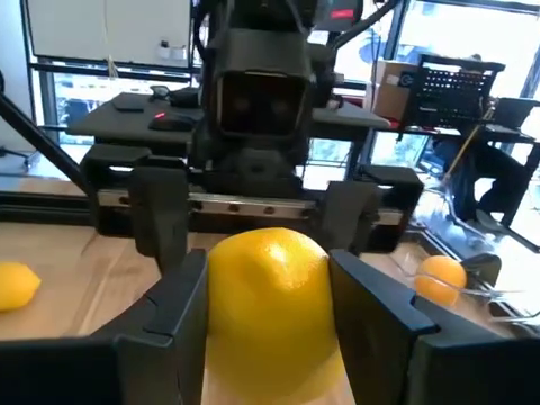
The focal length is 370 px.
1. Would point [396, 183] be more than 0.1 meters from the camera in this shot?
yes
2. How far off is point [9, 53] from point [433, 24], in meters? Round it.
approx 3.8 meters
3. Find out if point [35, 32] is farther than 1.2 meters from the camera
yes
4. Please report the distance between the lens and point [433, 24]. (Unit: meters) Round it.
3.7 meters or so.
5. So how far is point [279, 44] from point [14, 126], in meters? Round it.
Straight line: 0.5 meters.
